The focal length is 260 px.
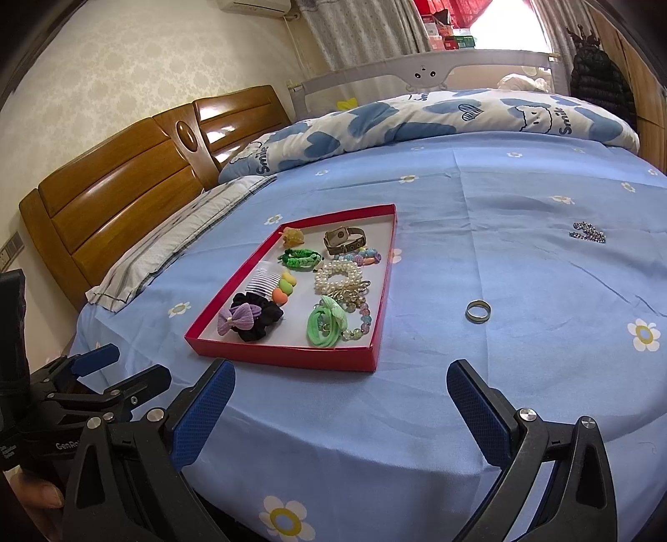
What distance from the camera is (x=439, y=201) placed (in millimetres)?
406

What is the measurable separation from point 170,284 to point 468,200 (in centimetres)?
60.9

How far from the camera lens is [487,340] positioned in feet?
0.591

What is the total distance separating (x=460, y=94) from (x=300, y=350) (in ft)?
3.857

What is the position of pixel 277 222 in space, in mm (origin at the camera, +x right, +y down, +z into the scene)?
(-138, -145, 554)

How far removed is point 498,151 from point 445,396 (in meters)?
0.723

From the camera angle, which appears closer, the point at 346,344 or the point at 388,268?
the point at 346,344

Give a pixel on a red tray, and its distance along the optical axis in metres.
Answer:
[287, 358], 0.207 metres

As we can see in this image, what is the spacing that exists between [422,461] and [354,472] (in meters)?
0.042

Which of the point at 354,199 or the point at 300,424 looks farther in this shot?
the point at 354,199

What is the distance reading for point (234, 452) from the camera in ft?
0.531

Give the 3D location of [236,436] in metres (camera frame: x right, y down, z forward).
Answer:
(-0.083, 0.122, 0.171)

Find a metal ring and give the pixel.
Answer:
(477,310)

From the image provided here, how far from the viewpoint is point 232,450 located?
0.164 metres

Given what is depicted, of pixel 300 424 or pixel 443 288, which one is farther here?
pixel 443 288

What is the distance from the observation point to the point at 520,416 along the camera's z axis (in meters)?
0.060

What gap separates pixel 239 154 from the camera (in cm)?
103.8

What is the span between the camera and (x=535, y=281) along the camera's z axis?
208mm

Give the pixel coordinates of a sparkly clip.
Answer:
(588,232)

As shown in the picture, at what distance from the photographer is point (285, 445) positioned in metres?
0.155
